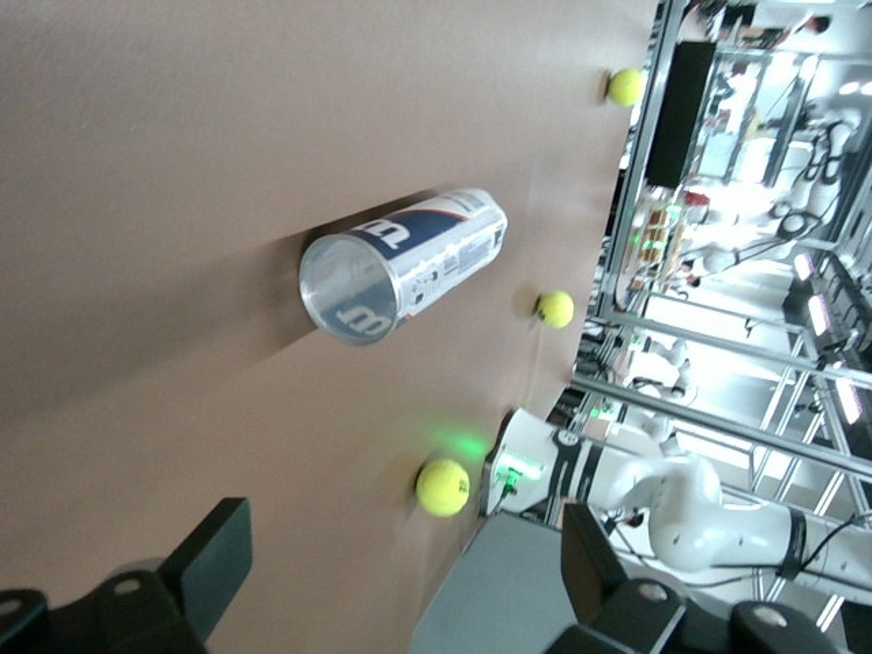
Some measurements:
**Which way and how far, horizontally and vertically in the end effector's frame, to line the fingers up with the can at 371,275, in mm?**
left by 33 / up by 83

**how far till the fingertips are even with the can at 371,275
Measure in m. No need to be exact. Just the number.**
0.17

